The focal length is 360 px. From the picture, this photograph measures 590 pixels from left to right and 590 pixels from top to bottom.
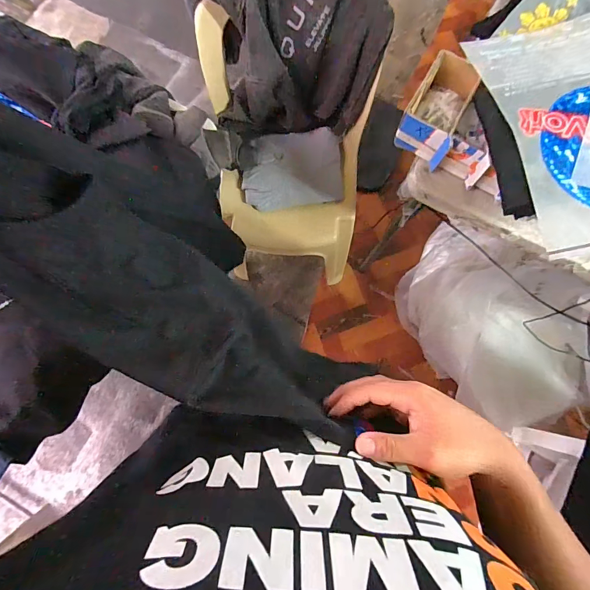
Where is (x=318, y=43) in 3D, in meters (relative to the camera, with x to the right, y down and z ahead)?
(0.055, -0.581, 0.835)

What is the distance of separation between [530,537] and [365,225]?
119.6cm

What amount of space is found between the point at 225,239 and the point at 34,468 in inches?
46.30

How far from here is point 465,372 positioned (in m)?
0.942

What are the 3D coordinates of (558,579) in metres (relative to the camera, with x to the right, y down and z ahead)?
(0.200, 0.216, 0.275)

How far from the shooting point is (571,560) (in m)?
0.284

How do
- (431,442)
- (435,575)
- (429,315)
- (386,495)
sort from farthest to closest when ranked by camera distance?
(429,315) > (431,442) > (386,495) > (435,575)

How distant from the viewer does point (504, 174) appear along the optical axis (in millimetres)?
575

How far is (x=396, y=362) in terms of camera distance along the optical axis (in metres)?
1.310

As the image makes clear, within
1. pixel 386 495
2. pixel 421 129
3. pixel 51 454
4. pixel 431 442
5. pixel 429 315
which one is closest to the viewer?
pixel 386 495

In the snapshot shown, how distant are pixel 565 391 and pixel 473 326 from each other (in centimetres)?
40.2

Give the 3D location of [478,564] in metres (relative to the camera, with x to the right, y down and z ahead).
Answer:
(0.100, 0.148, 0.198)

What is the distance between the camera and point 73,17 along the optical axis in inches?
64.58

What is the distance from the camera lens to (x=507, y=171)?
22.50 inches

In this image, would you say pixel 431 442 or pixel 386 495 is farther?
pixel 431 442

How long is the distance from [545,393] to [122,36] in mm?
2209

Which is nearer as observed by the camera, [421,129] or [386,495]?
[386,495]

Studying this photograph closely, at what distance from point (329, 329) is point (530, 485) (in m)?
1.044

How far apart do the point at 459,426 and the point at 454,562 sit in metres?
0.126

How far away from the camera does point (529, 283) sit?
37.71 inches

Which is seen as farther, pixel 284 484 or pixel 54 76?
pixel 54 76

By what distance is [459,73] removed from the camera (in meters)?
0.649

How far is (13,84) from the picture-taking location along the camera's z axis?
24.24 inches
